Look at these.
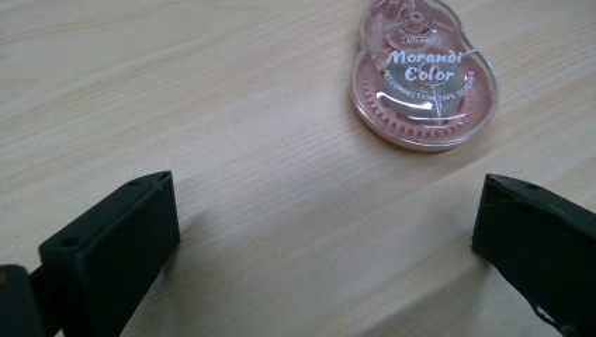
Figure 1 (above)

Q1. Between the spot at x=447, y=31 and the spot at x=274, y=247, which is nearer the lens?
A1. spot at x=274, y=247

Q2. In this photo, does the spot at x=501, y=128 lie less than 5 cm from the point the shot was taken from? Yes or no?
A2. No.

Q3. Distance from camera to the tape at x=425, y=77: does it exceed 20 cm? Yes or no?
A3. No.

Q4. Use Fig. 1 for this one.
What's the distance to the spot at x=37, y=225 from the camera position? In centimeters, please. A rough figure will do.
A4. 10

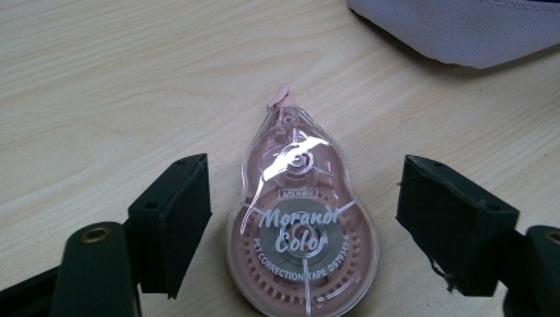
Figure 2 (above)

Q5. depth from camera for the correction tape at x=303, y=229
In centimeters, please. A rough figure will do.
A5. 10

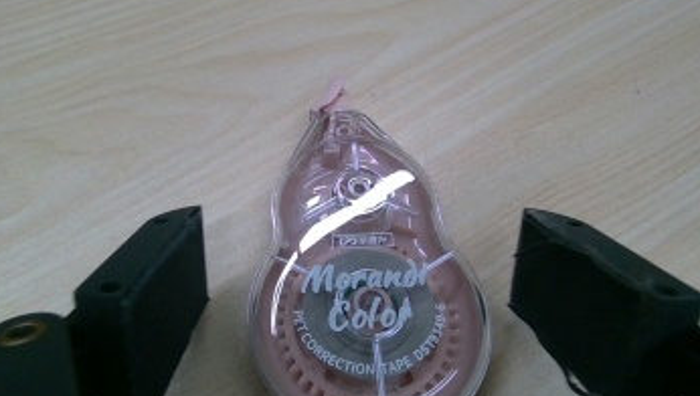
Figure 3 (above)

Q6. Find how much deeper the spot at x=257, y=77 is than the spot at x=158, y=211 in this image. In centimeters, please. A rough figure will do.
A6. 3

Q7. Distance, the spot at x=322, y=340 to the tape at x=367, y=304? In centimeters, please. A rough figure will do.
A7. 1

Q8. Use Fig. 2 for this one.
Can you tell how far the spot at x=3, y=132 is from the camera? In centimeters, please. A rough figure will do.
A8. 13

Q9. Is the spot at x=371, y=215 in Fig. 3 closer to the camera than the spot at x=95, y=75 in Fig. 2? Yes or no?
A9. Yes.

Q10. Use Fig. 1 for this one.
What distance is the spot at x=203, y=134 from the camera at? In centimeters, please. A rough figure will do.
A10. 12

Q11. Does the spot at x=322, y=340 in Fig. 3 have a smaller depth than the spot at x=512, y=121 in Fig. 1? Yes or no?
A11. Yes.

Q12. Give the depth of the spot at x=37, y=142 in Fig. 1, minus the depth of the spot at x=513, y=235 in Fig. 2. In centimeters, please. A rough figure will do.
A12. 5

